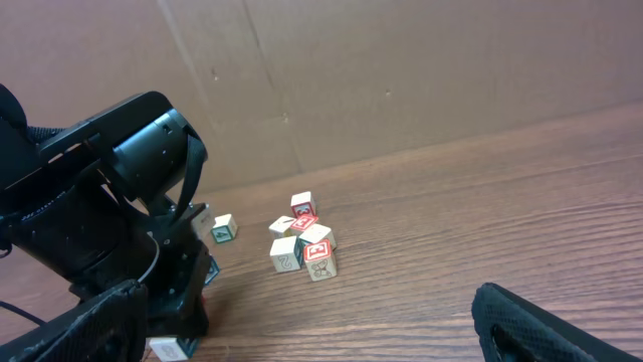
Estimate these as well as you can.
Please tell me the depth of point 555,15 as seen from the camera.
48.1 cm.

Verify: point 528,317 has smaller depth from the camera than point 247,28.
Yes.

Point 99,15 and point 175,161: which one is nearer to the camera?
Point 175,161.

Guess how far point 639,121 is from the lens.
46.9 cm.

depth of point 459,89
54.7 cm.

